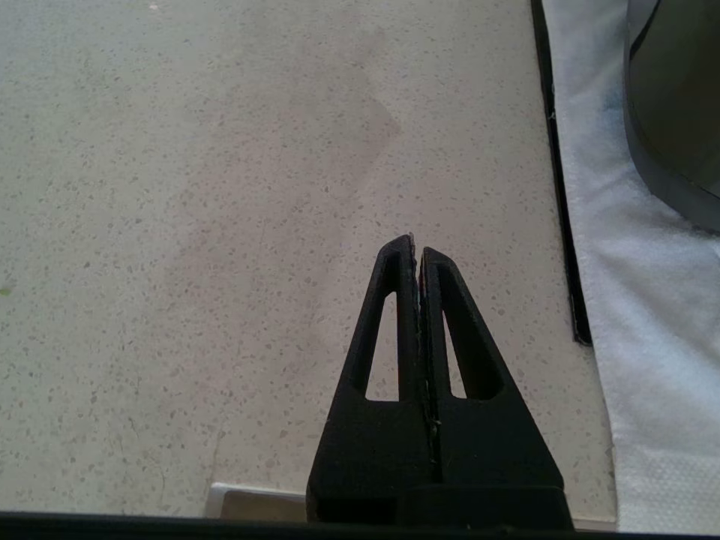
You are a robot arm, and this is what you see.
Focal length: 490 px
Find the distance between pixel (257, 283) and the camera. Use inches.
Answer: 11.9
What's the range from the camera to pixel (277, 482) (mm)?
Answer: 253
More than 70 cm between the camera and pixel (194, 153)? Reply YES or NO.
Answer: NO.
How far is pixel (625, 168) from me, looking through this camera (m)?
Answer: 0.347
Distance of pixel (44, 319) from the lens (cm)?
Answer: 29.0
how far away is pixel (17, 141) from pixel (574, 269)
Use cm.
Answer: 39.7
